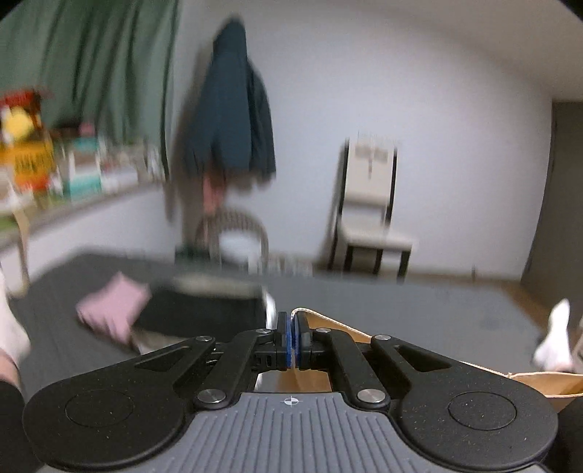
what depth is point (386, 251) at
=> ~140.3 centimetres
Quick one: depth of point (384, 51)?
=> ~140.2 centimetres
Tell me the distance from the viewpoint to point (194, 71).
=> ~130.3 centimetres
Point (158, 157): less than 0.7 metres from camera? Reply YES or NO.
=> NO
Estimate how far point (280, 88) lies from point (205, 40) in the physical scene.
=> ~59.5 centimetres
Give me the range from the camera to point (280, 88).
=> ~148.7 centimetres
